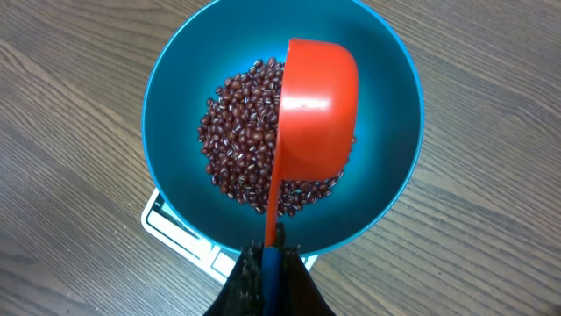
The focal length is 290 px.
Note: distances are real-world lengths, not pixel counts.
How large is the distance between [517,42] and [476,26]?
0.04 m

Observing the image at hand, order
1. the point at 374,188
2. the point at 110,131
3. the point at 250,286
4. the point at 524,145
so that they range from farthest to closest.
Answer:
1. the point at 110,131
2. the point at 524,145
3. the point at 374,188
4. the point at 250,286

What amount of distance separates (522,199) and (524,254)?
46 millimetres

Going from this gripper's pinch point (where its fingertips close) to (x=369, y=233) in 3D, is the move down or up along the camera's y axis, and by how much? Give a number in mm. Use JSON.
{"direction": "down", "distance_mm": 34}

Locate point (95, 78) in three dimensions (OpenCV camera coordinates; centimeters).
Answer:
(-19.1, -8.2, 29.5)

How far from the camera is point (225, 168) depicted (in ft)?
0.69

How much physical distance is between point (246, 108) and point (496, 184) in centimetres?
22.5

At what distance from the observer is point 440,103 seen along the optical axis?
258 millimetres

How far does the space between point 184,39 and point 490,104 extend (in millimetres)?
263

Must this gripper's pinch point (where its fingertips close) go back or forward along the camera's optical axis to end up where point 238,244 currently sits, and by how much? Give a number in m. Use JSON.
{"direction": "forward", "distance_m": 0.071}

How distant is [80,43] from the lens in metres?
0.30

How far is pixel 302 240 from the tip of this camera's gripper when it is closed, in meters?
0.09

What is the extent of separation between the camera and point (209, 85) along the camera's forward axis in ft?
0.74

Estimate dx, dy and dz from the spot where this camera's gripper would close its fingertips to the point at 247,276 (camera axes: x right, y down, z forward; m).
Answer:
(-0.007, -0.006, -0.026)

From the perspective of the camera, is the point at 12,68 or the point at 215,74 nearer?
the point at 215,74

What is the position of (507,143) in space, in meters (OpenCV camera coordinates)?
(0.203, -0.012, 0.249)

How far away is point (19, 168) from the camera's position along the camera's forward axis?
0.959 ft

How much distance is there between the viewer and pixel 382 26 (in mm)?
164

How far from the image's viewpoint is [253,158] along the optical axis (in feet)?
0.69

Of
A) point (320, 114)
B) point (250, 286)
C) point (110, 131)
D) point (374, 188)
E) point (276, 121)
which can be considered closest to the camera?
point (250, 286)

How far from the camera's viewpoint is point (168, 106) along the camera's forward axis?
0.637 feet

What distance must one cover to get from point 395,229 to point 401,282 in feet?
0.15

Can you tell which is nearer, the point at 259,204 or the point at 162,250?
the point at 259,204

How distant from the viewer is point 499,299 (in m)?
0.24

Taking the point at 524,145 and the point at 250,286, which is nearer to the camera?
the point at 250,286

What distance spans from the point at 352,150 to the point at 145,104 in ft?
0.49

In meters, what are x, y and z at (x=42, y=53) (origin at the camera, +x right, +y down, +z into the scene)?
(-0.255, -0.112, 0.305)
